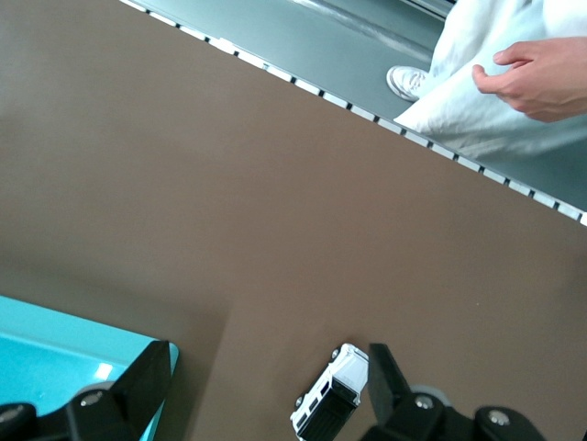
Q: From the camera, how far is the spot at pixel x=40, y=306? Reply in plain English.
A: The spot at pixel x=40, y=306 appears at a camera distance of 17.5 in.
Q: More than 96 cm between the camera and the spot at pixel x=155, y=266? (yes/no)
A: no
